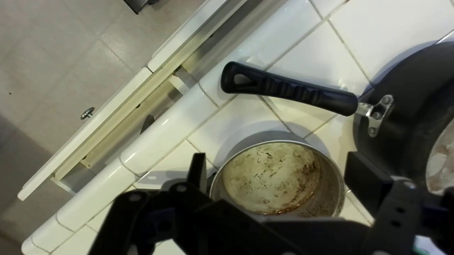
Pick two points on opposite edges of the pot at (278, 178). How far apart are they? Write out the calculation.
Physical size ~ 14.8 cm
Edge pixels: (214, 177), (340, 171)
Size in pixels = sqrt((340 - 214)**2 + (177 - 171)**2) = 126 px
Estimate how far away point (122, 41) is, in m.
1.264
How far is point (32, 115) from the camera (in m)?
1.424
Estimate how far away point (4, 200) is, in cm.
165.6
